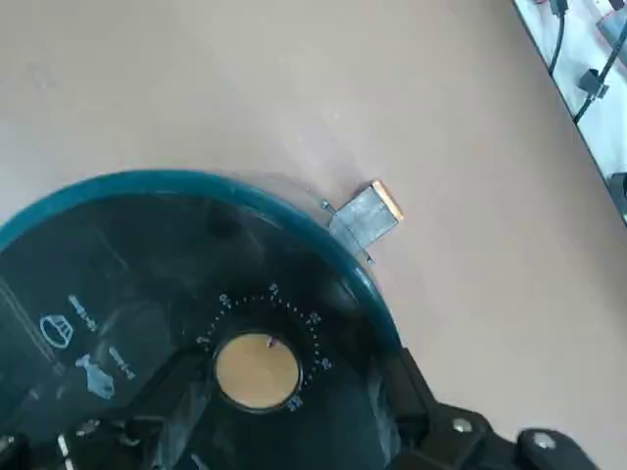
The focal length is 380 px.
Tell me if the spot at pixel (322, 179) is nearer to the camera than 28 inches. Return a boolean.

True

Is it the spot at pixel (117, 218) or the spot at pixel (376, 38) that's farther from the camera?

I think the spot at pixel (376, 38).

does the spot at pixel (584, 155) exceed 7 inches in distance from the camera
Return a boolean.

True

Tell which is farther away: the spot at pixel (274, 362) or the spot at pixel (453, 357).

That's the spot at pixel (453, 357).

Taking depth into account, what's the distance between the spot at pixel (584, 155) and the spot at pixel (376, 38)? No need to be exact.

Estimated: 10 inches.

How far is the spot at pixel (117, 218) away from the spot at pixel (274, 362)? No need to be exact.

3 inches or so.

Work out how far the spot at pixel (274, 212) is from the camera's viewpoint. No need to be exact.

Roughly 6 inches from the viewpoint.

